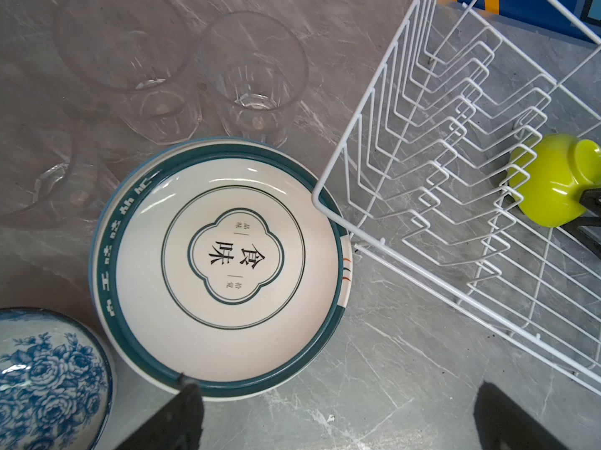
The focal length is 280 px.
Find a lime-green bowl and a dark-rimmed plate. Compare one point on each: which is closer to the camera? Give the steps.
Lime-green bowl: at (553, 180), depth ≈ 31.6 cm
Dark-rimmed plate: at (218, 272), depth ≈ 24.0 cm
Compare the depths: 24.0 < 31.6
Closer to the camera: dark-rimmed plate
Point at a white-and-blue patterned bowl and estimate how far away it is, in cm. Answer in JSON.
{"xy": [23, 393], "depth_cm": 21.2}
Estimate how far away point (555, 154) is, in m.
0.32
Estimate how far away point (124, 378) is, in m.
0.24
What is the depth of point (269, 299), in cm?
24.8
